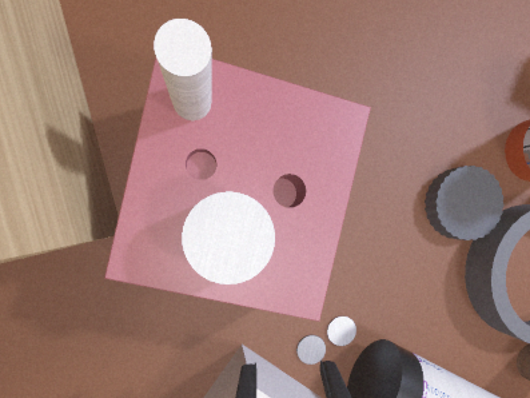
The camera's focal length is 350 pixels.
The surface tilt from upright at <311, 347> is 90°.
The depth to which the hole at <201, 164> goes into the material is 0.8 cm.
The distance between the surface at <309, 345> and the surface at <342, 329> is 2.5 cm.
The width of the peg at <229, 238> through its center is 3.4 cm.
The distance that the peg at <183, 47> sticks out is 4.9 cm.
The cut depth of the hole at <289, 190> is 1.9 cm.
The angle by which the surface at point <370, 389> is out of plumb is 0°.
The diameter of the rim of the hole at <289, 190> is 1.5 cm.
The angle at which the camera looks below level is 81°.
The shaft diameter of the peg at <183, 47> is 1.6 cm.
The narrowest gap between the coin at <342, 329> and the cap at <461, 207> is 8.6 cm.
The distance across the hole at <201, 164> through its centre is 1.3 cm.
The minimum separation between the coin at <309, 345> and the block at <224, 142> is 3.4 cm.
